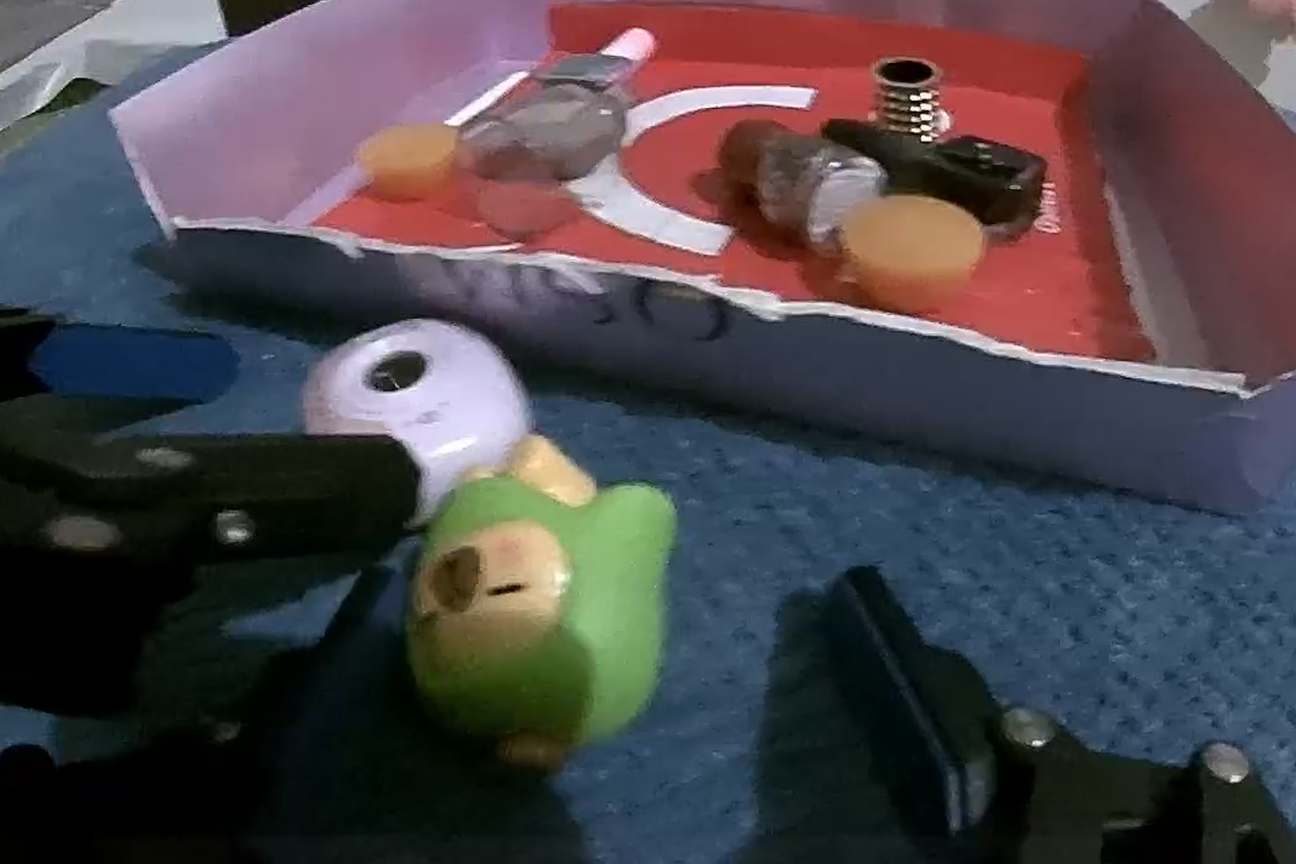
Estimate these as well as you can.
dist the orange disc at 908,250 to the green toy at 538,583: 12.7 centimetres.
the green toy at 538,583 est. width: 3.7 centimetres.
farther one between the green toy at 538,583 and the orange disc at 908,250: The orange disc.
